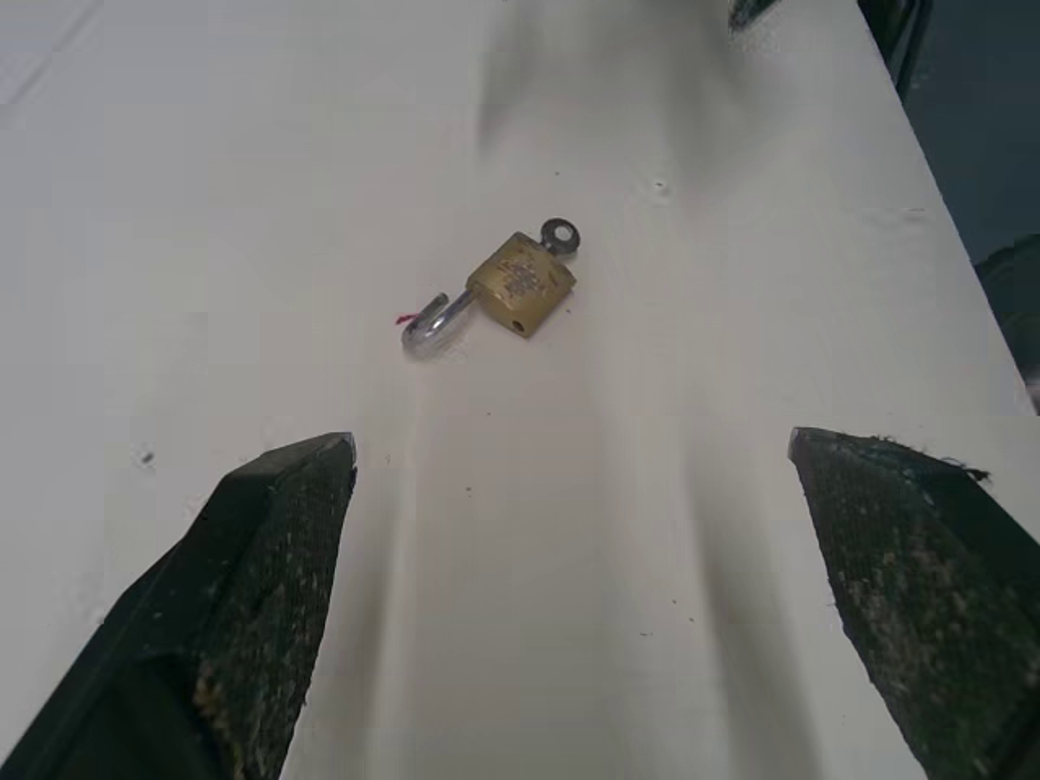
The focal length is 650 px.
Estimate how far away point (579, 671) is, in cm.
13.4
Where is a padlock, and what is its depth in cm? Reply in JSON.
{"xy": [522, 283], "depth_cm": 17.9}
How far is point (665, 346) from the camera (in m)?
0.17
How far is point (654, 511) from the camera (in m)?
0.15
